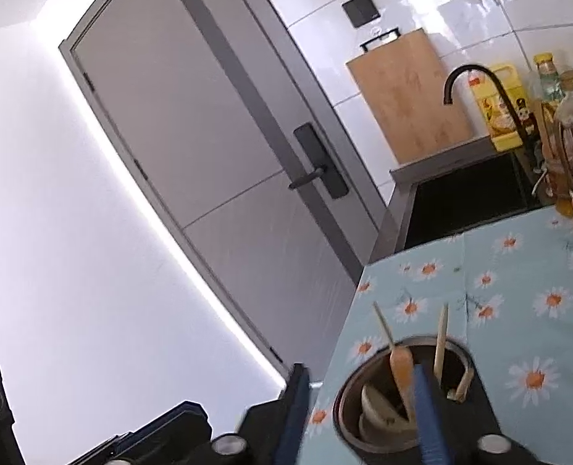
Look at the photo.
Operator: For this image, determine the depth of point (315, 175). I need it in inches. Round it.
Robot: ~50 inches
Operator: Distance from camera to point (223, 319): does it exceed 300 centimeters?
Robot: No
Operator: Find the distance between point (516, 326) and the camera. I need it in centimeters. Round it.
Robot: ~40 centimeters
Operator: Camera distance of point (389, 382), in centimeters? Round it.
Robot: ~28 centimeters
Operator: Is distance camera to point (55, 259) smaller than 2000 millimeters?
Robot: Yes
